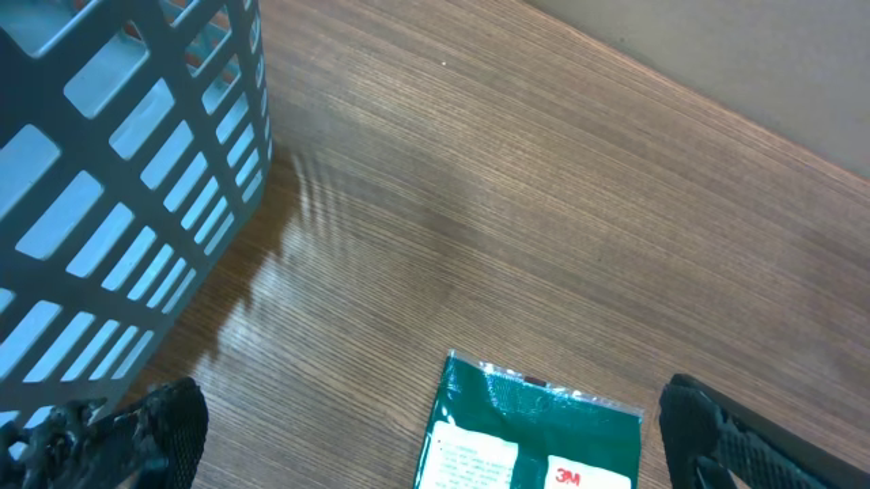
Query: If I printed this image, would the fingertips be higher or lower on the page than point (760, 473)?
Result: The fingertips are higher in the image.
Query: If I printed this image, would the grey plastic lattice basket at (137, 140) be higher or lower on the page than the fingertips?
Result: The grey plastic lattice basket at (137, 140) is higher in the image.
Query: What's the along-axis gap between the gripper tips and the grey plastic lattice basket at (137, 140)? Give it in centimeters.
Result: Around 7.5 cm to go.
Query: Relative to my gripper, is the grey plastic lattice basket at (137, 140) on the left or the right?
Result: The grey plastic lattice basket at (137, 140)? left.
